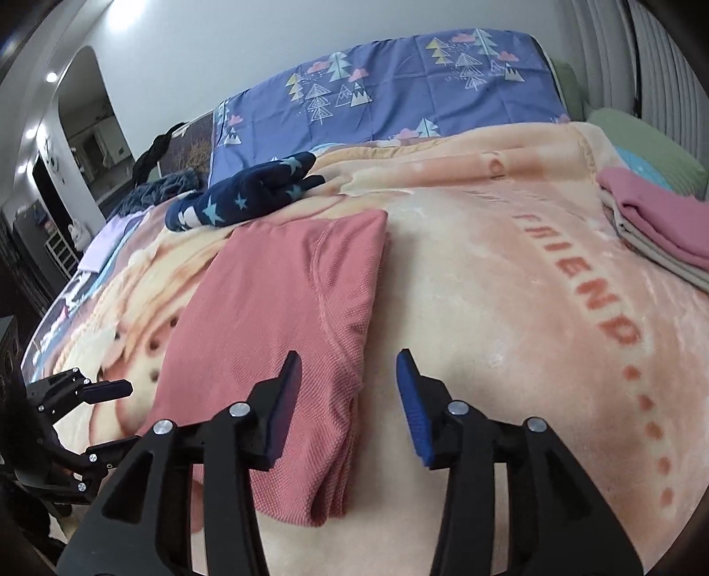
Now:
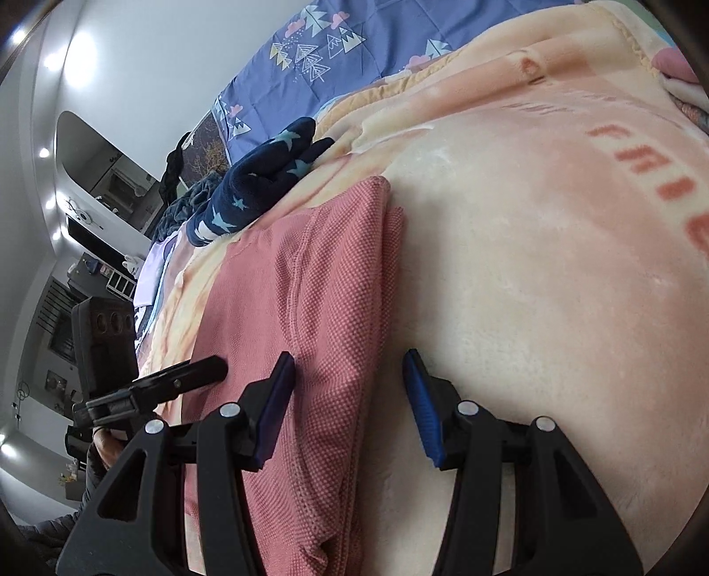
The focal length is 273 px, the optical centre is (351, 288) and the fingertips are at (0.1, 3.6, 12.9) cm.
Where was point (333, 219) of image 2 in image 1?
[350, 229]
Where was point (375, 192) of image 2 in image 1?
[380, 218]
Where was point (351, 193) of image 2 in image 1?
[366, 214]
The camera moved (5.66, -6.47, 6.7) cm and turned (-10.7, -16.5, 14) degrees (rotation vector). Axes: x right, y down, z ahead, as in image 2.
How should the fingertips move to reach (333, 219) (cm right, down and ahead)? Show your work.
Match in image 1: (350, 229)
Lens distortion: small
Without the rotation = (350, 229) rotated by (10.7, 16.5, -14) degrees = (410, 162)
Shift in x = 410 − 333 = 77 px
Pixels from centre = 410 − 351 = 59 px
Depth = (focal length × move right − pixels from centre × move ahead) ÷ shift = (273 × 5.66 − 59 × 6.7) ÷ 77 = (1545.18 − 395.3) ÷ 77 = 1149.88 ÷ 77 = 14.9 cm
Right of the camera = (x − centre x) × depth ÷ focal length = (333 − 351) × 14.9 ÷ 273 = -1.0 cm
Down from the camera = (y − centre y) × depth ÷ focal length = (219 − 288) × 14.9 ÷ 273 = -3.8 cm
From the fingertips = (right, down, depth) − fingertips = (-1.0, -3.8, 14.9) − (0.1, 3.6, 12.9) = (-1.1, -7.4, 2.0) cm
Between the fingers? no
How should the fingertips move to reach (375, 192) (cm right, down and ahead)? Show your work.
Match in image 1: (380, 218)
Lens distortion: small
Without the rotation = (380, 218) rotated by (10.7, 16.5, -14) degrees = (441, 137)
Shift in x = 441 − 375 = 66 px
Pixels from centre = 441 − 351 = 90 px
Depth = (focal length × move right − pixels from centre × move ahead) ÷ shift = (273 × 5.66 − 90 × 6.7) ÷ 66 = (1545.18 − 603) ÷ 66 = 942.18 ÷ 66 = 14.3 cm
Right of the camera ≈ 1.3 cm
Down from the camera ≈ -5.3 cm
From the fingertips = (right, down, depth) − fingertips = (1.3, -5.3, 14.3) − (0.1, 3.6, 12.9) = (1.2, -8.9, 1.4) cm
Between the fingers? no
